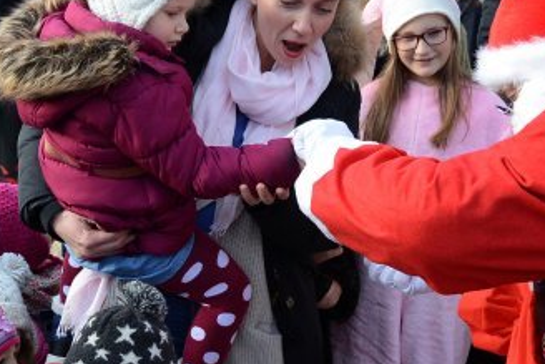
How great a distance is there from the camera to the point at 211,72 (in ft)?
7.94

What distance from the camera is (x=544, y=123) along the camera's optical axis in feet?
4.73

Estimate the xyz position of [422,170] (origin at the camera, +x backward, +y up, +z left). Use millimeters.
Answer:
(-1490, 20, -275)

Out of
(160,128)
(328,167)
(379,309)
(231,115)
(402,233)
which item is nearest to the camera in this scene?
(402,233)

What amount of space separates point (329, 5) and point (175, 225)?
81cm

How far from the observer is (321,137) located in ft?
6.09

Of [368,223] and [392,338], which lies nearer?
[368,223]

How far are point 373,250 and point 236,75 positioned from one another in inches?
39.5

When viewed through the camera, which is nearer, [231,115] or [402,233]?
[402,233]

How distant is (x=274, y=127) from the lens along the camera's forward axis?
2.40 meters

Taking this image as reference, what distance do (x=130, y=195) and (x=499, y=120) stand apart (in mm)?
1585

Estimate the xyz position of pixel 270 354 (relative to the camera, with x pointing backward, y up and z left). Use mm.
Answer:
(-2491, -541, 9)

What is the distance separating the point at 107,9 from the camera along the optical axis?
7.01ft

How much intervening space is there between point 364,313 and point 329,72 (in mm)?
963

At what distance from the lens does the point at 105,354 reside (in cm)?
181

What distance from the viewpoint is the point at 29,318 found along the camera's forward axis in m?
2.76

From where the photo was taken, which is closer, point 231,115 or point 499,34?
point 499,34

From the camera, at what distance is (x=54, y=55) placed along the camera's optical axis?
1999 mm

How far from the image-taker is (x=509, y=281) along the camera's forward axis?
1471 millimetres

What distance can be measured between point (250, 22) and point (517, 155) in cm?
124

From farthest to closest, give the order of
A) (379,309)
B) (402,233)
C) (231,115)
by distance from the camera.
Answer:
(379,309), (231,115), (402,233)

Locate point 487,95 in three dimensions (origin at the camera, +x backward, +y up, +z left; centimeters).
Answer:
(-311, 33, -81)

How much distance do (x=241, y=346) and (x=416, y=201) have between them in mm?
1199
